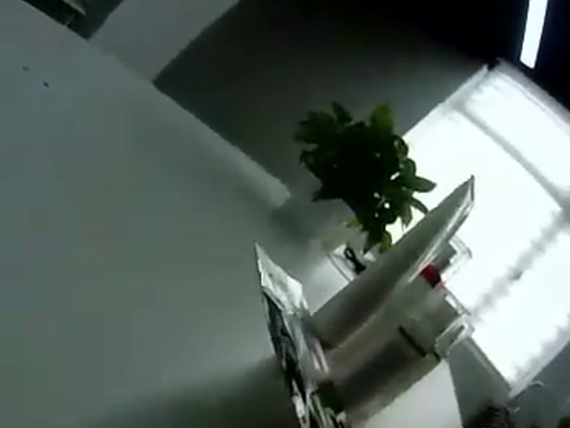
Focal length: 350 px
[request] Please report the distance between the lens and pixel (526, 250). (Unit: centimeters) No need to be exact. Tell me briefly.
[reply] Pixel (526, 250) appears at a camera distance of 178 cm.
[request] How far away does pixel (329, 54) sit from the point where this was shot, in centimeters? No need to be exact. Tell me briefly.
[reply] In this image, the depth of pixel (329, 54) is roughly 251 cm.
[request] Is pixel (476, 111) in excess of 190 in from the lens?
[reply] No.
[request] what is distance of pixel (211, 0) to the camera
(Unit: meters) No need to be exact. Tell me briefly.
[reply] The z-distance from the camera to pixel (211, 0) is 2.27 m.
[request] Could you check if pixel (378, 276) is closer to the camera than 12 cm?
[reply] No.
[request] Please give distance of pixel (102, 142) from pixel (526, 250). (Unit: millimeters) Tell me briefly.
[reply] The estimated distance from pixel (526, 250) to pixel (102, 142) is 2256 mm.
